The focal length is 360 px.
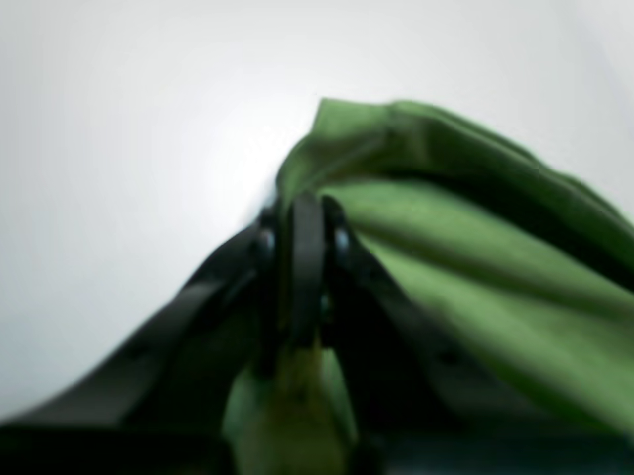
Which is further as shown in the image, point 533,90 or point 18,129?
point 533,90

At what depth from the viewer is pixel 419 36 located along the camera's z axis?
0.576ft

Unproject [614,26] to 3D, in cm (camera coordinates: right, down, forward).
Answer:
(18.2, -12.9, 23.0)

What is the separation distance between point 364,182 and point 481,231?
0.182ft

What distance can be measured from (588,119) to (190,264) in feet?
0.70

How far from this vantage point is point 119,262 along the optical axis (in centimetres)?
11.0

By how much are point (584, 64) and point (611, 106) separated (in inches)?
1.09

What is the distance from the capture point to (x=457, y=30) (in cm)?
18.6

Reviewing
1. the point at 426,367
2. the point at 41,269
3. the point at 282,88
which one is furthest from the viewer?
the point at 282,88

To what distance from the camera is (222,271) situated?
0.09 m

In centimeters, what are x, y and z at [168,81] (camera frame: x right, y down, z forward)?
(-5.5, -5.8, 13.0)

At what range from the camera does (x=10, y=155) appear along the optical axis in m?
0.11

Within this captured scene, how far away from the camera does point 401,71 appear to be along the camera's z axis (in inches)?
6.55

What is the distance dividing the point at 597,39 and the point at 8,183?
0.30 m

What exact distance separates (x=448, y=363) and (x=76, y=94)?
0.455 ft

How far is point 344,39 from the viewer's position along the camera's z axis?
16.1cm

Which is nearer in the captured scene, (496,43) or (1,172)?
(1,172)

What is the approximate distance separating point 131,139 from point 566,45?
0.23 m

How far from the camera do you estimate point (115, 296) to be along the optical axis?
0.354 feet

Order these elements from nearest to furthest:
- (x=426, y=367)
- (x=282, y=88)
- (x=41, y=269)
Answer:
(x=426, y=367) < (x=41, y=269) < (x=282, y=88)

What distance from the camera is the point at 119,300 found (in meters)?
0.11

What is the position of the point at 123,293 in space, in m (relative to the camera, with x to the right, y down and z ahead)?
(-0.061, 0.018, 0.109)

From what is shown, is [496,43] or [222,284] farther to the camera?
[496,43]
